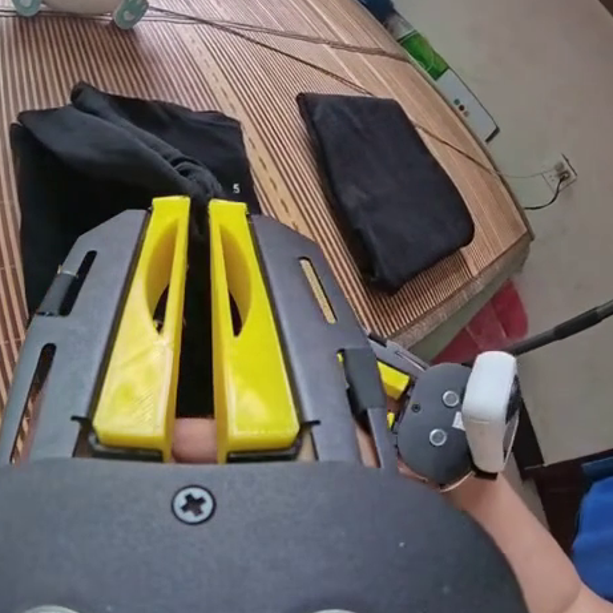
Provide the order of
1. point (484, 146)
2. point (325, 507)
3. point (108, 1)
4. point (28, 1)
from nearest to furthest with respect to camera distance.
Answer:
1. point (325, 507)
2. point (28, 1)
3. point (108, 1)
4. point (484, 146)

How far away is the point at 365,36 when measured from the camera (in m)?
0.989

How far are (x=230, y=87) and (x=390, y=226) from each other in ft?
1.161

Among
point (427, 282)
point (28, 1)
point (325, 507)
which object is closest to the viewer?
point (325, 507)

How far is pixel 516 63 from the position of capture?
42.78 inches

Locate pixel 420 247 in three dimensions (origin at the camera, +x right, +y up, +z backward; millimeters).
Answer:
(192, 89, -615)

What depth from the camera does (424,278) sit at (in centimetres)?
67.1

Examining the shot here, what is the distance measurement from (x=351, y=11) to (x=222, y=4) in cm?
61.7

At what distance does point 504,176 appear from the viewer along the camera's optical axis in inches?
43.74

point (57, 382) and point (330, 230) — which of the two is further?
point (330, 230)

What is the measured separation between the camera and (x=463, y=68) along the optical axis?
3.975 ft

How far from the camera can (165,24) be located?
0.521 meters

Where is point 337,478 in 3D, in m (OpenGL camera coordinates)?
(0.006, -0.029, -0.062)

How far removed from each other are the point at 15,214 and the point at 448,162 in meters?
0.952

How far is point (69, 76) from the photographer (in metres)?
0.375

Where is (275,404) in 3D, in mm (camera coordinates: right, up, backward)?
(-5, -20, -75)

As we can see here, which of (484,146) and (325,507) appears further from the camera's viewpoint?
(484,146)

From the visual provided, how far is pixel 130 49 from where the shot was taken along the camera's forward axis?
45.8cm

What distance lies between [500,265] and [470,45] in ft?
2.911

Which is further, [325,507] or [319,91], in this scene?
[319,91]

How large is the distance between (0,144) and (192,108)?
29.0 centimetres

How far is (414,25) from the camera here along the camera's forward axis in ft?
4.023

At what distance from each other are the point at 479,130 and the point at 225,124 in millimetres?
1164
